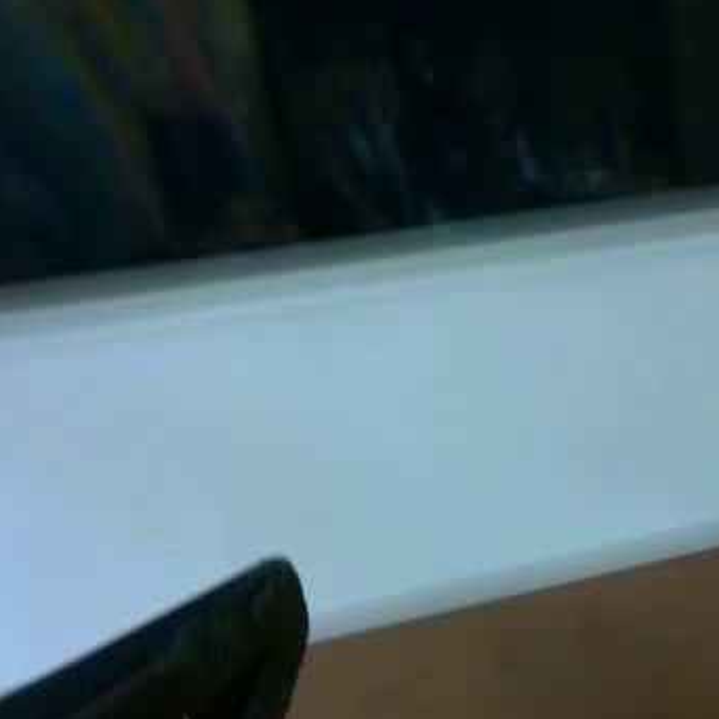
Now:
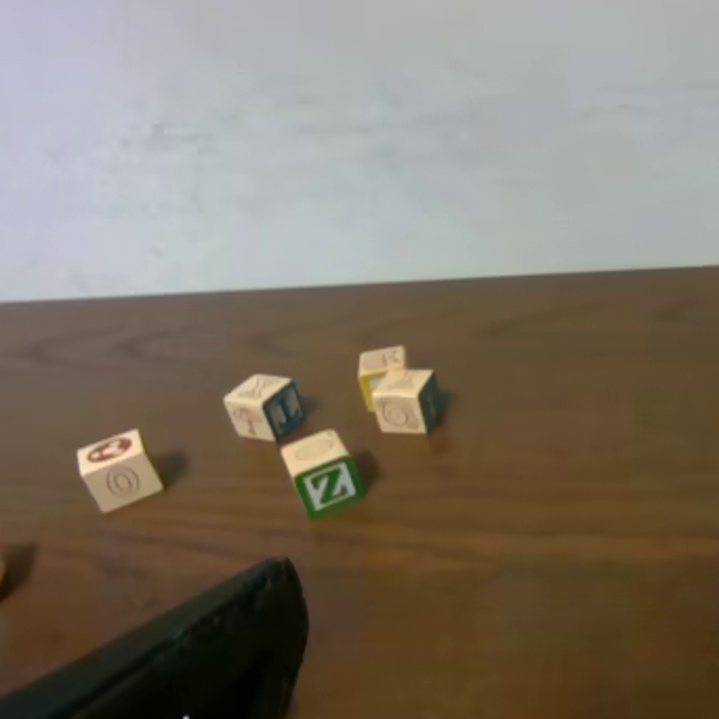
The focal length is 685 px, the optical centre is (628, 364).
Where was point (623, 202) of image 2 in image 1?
[454, 564]
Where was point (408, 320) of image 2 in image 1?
hidden
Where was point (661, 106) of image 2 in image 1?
[475, 495]
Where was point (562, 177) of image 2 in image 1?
[400, 556]
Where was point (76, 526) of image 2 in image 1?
out of view
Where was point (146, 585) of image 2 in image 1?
out of view
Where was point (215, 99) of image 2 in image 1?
[65, 555]
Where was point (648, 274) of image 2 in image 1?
[482, 609]
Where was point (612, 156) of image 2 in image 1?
[440, 534]
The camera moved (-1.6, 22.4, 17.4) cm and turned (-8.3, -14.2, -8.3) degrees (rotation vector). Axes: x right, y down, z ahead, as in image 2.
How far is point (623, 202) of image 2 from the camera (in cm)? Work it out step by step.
Match in image 1: (454, 564)
Lens distortion: small
Corrected for the turn = (454, 564) rotated by (8.3, 14.2, 8.3) degrees = (611, 442)
Disparity in y = 442 - 202 = 240 px
Pixels from centre = 442 - 364 = 78 px
Depth = (focal length * move down - pixels from centre * move ahead) / disparity = (685 * 22.4 - 78 * 17.4) / 240 = (15344 - 1357.2) / 240 = 13986.8 / 240 = 58.3 cm
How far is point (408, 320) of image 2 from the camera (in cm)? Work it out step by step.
Match in image 1: hidden, so can't triangulate
Estimated depth ~ 56.1 cm
